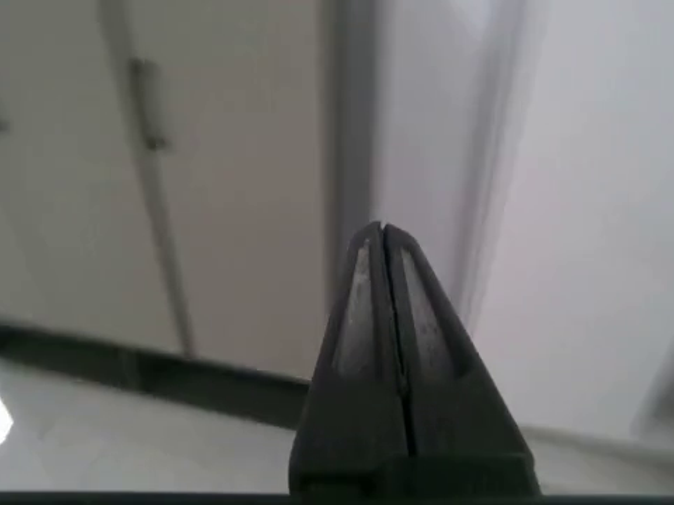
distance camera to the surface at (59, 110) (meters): 0.61
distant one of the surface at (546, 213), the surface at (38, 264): surface at (38, 264)
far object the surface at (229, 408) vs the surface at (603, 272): surface at (229, 408)
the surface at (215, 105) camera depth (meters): 0.56
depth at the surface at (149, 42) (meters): 0.54
